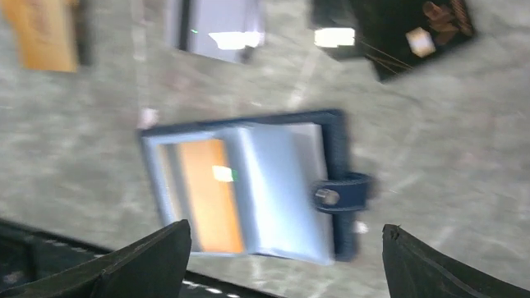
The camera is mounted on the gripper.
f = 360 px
gripper aperture needed for the card holder at (253, 177)? Tell me briefly.
9.9 centimeters wide.
Quick one: depth of the card holder at (253, 177)? Tell me briefly.
Depth: 24.5 centimeters.
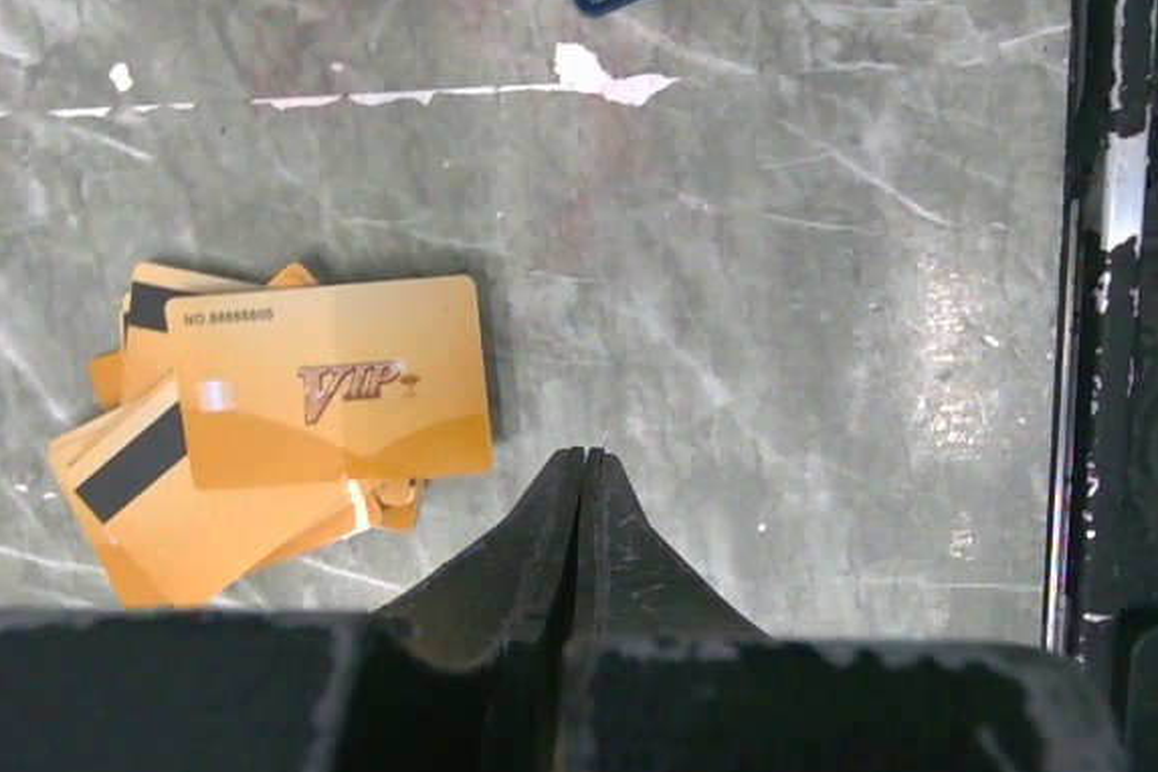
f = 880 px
gripper aperture needed for the orange-tan card at (326, 374)? Tell me briefly.
5.2 centimeters wide.
Quick one: depth of the orange-tan card at (326, 374)? Tell me briefly.
Depth: 23.6 centimeters.
